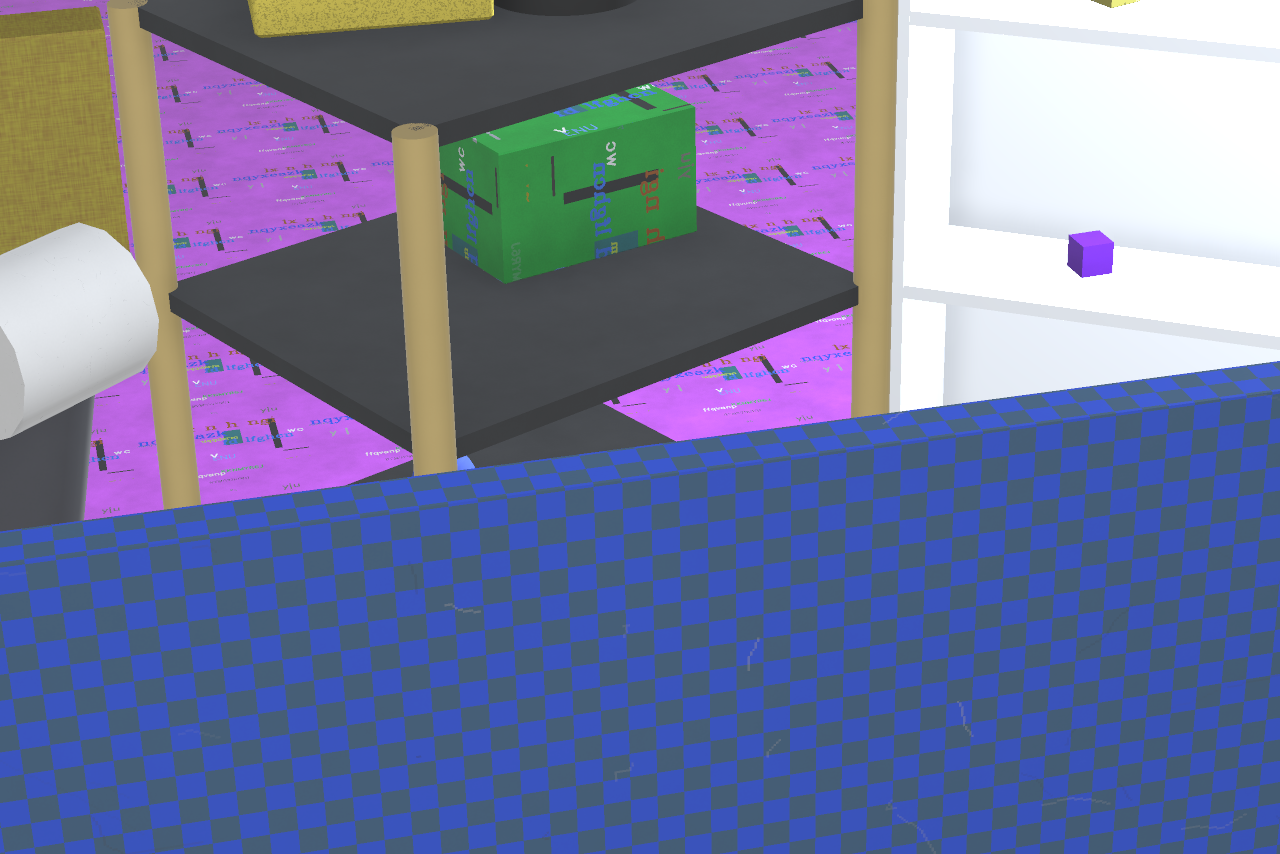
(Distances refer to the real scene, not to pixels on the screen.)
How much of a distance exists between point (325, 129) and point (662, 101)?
2.964 meters

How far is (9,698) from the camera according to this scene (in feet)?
2.622

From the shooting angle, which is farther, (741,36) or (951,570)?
(741,36)

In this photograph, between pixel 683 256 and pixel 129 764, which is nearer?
pixel 129 764

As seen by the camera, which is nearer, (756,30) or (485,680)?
(485,680)

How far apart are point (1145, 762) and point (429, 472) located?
0.439 m

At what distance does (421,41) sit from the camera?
1294 mm

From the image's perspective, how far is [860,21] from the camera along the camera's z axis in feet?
4.416

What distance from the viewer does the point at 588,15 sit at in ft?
4.341

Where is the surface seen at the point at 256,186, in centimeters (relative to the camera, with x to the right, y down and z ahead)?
(-57.9, -36.3, 414.3)

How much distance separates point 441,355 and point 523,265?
0.663ft

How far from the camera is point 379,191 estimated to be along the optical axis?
4.114 meters

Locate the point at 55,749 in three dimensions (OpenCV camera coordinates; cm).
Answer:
(-17.3, 9.5, 81.0)

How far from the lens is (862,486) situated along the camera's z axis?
2.753ft

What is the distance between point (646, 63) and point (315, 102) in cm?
15.2

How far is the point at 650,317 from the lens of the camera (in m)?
1.379

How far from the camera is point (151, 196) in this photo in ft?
4.569
